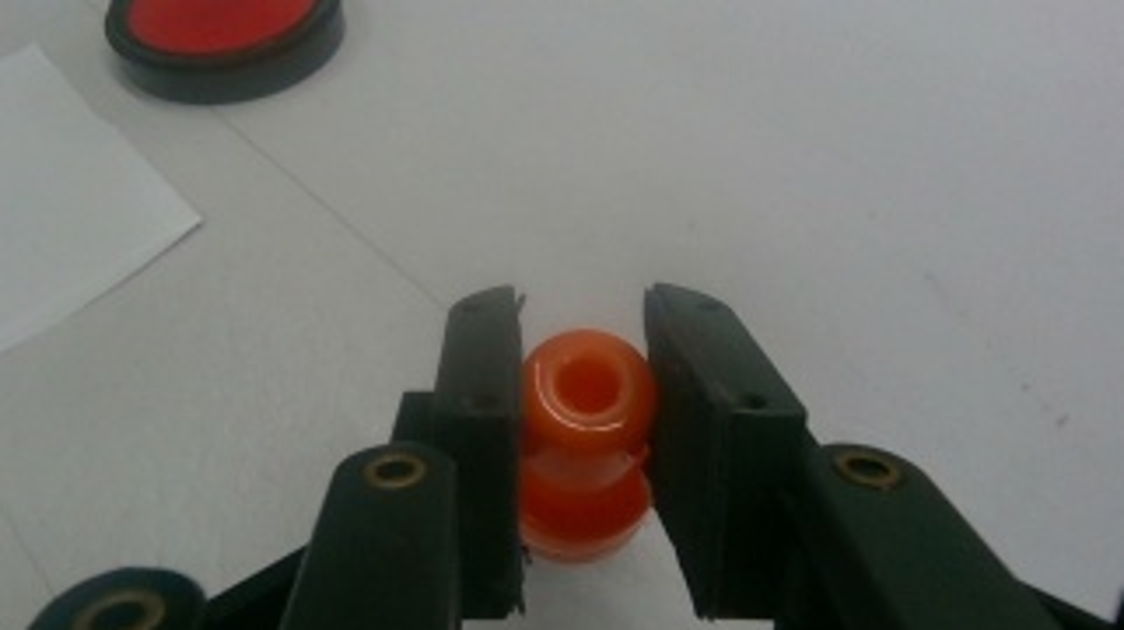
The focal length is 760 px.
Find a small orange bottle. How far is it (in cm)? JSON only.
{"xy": [586, 376], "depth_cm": 9.2}
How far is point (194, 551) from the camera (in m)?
0.139
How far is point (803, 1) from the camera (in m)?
0.248
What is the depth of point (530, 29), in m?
0.239
